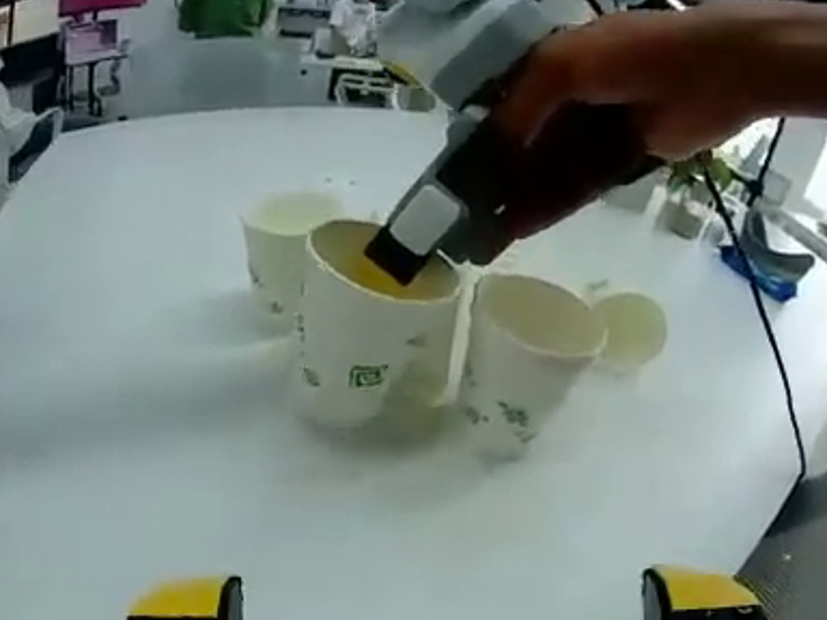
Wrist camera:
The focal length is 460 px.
The cup at x=522, y=356 width? Report lengths in centimeters.
6.1 centimetres, roughly.
Need to know how long the cup at x=522, y=356 is before moving on. Report lengths in centimeters.
It's about 10.5 centimetres long.
